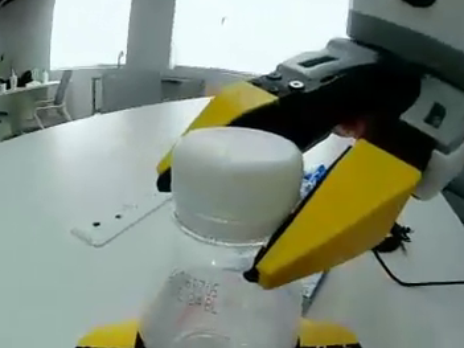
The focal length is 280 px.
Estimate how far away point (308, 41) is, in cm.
210.7
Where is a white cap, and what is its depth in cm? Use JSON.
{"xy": [234, 175], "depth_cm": 6.2}
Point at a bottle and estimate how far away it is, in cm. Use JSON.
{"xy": [220, 335], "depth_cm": 7.5}
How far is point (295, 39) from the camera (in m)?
2.15
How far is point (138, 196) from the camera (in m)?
0.42
